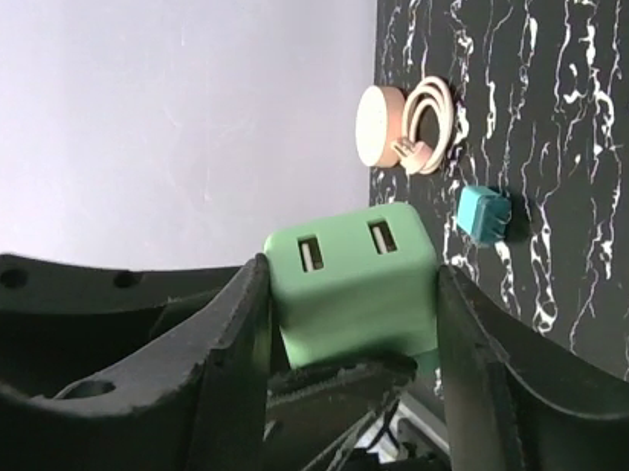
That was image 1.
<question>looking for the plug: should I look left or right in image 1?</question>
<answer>Right</answer>
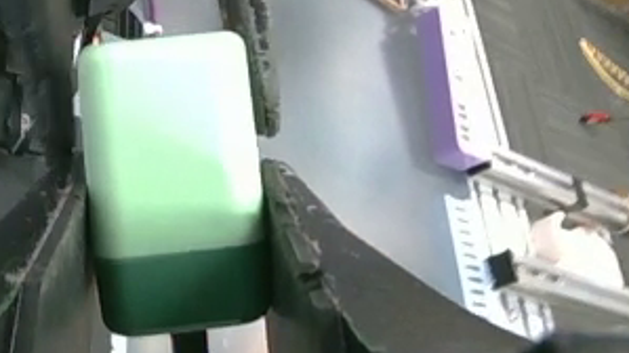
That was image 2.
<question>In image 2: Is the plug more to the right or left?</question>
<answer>Left</answer>
